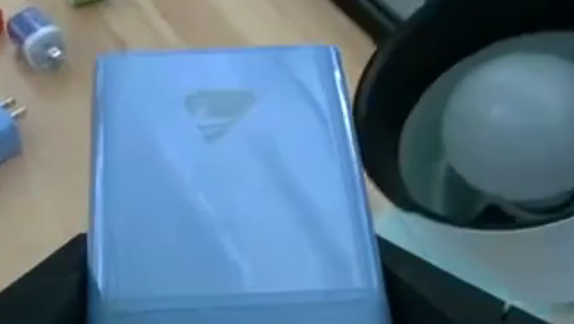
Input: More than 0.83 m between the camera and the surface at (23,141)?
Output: No.
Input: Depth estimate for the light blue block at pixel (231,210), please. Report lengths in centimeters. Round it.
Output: Around 9 cm.
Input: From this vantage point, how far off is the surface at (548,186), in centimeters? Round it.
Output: Around 23 cm.
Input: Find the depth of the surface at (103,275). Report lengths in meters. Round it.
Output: Around 0.08 m.
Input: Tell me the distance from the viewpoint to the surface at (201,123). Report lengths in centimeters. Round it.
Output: Around 9 cm.
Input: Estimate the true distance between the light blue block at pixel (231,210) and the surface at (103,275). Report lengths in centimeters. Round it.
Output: Around 2 cm.
